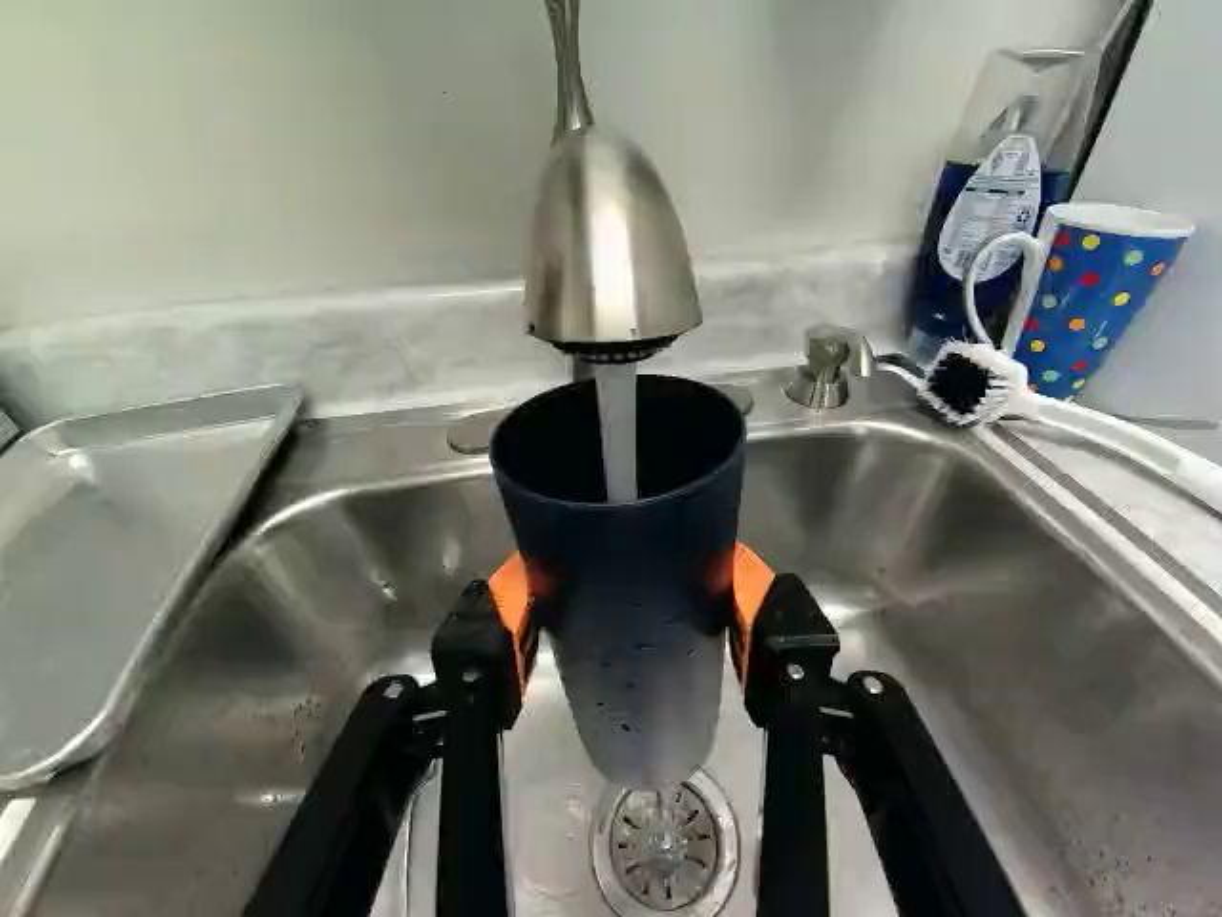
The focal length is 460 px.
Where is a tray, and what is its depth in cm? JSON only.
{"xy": [121, 501], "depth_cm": 33.3}
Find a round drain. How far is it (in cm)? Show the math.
Position in the image: (663, 851)
Opposite edges: (592, 844), (737, 844)
Apparent size = 737 - 592 = 145 px
Real size ≈ 11.1 cm
Depth = focal length × real size / apparent size = 460 × 11.1 / 145 = 35.2 cm
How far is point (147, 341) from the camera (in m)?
0.367
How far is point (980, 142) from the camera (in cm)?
35.2
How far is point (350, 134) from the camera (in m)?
0.326
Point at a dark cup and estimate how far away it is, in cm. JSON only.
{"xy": [638, 688], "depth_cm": 15.1}
